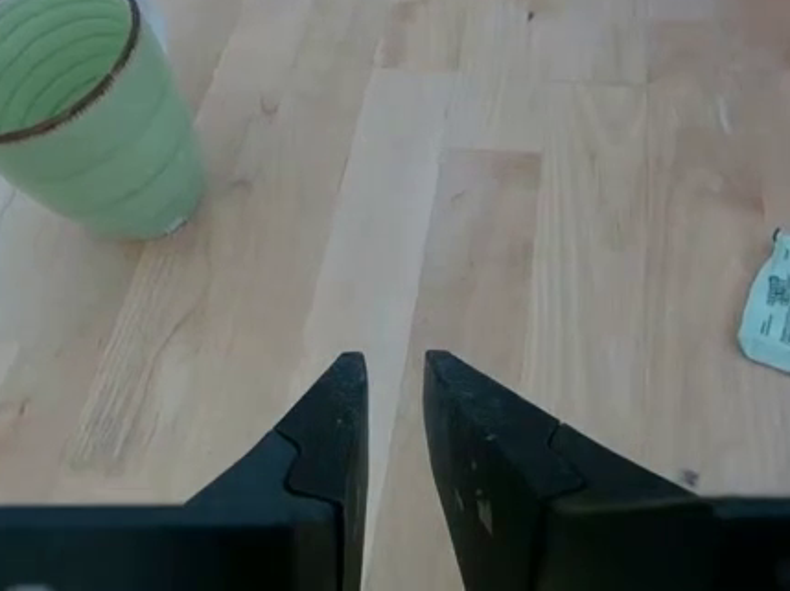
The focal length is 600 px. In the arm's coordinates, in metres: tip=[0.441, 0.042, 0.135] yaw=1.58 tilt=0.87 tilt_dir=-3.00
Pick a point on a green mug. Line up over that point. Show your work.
Green mug: pixel (54, 92)
Where the gripper would land: (417, 490)
Error right in the picture ≈ -0.155 m
Error up in the picture ≈ 0.169 m
Picture right, in the arm's axes = (cos(yaw), sin(yaw)) = (cos(1.58), sin(1.58)) = (-0.009, 1.000)
Picture up, in the arm's axes = (-sin(yaw), cos(yaw)) = (-1.000, -0.009)
Move = error right * picture right + error up * picture up = -0.155 * (-0.009, 1.000) + 0.169 * (-1.000, -0.009) = (-0.168, -0.157) m
Goal = tip + move = (0.441, 0.042) + (-0.168, -0.157) = (0.273, -0.115) m
Length of the move = sqrt((-0.168)^2 + (-0.157)^2) = 0.230 m
Lined up before the move (within 0.02 m)? 0.230 >= 0.02, so no
